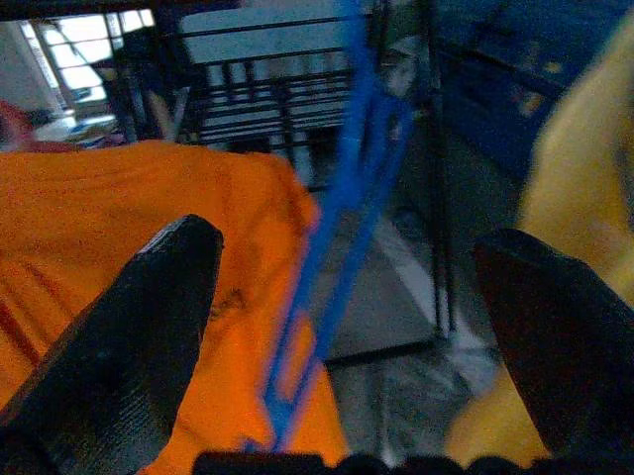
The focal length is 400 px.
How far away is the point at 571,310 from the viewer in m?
0.07

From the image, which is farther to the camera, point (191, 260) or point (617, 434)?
point (191, 260)

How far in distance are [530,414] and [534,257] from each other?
0.03m

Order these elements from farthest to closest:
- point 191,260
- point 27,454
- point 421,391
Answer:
point 421,391 → point 191,260 → point 27,454

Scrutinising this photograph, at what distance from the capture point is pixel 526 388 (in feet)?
0.27

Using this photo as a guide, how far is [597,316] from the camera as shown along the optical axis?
0.217ft

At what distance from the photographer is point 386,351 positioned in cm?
88.7

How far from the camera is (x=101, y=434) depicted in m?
0.06

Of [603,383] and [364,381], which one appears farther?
[364,381]

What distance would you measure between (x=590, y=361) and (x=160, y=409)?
0.240ft

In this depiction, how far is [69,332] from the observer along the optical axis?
0.07 metres

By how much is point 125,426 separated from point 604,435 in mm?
76

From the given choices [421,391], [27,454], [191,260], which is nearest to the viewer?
[27,454]

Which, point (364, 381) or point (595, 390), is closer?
point (595, 390)

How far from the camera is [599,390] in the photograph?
0.203ft

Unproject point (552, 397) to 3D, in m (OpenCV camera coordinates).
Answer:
(0.043, 0.030, 0.073)

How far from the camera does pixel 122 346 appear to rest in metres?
0.06

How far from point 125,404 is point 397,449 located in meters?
0.82

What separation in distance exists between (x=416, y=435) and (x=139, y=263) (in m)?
0.82

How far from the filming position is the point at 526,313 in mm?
82

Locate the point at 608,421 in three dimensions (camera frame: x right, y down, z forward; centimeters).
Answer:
(4.5, 2.9, 6.2)

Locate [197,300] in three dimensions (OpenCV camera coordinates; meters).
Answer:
(-0.025, 0.014, 0.085)
